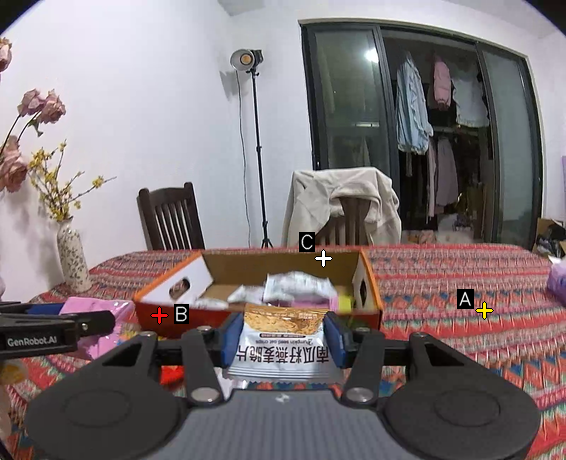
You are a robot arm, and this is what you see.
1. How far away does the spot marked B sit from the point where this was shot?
0.318 meters
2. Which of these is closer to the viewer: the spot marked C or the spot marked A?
the spot marked A
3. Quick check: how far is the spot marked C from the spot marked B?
0.304 meters
